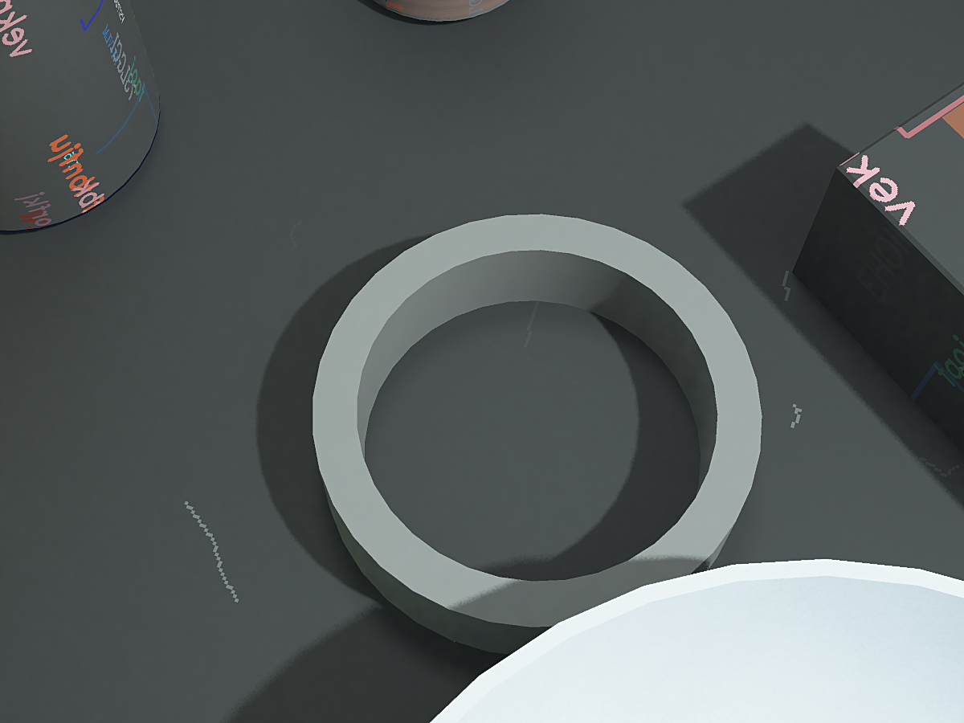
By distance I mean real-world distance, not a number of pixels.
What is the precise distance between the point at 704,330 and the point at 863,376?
47mm

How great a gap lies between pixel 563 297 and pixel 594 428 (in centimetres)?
3.3

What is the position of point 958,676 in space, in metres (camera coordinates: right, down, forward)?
(0.087, 0.057, 0.256)

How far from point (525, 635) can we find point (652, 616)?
4.4cm

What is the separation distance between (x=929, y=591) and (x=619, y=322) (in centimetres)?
10.9

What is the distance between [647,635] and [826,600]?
1.27 inches

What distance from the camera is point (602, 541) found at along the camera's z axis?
308mm

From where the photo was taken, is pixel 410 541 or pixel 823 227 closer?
pixel 410 541

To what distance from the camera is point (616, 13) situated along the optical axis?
371mm

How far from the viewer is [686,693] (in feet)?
0.856

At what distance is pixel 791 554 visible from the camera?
30.7cm

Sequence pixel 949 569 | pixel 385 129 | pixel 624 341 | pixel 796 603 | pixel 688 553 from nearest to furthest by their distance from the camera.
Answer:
pixel 796 603 < pixel 688 553 < pixel 949 569 < pixel 624 341 < pixel 385 129

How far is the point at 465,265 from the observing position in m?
0.312

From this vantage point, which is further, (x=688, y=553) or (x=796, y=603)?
(x=688, y=553)

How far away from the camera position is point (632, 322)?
32.6cm

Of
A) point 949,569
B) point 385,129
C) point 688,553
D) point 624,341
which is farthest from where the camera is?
point 385,129

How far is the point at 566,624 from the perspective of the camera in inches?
9.44

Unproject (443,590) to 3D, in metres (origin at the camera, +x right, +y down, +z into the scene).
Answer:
(-0.008, 0.045, 0.278)

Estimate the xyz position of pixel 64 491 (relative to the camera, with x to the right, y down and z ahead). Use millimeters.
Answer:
(-93, 29, 312)

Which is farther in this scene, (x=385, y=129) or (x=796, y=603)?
(x=385, y=129)

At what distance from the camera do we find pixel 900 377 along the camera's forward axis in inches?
12.65

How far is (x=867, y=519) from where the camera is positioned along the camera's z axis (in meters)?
0.311

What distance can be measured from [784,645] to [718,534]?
3.3 centimetres
